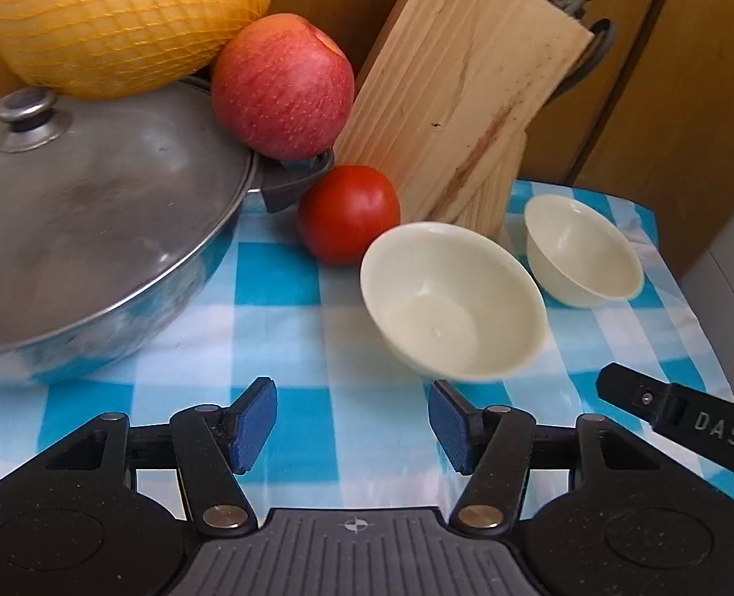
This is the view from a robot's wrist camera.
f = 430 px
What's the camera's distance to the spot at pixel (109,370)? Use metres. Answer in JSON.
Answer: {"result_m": 0.217}
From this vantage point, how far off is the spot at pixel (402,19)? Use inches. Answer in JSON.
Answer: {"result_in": 8.6}
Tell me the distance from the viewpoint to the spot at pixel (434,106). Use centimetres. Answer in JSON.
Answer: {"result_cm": 26.2}
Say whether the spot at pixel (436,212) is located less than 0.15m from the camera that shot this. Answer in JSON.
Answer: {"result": false}
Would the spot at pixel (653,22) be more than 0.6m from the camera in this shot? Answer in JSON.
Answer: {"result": false}
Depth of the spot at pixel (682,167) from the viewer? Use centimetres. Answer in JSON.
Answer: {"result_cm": 42.2}
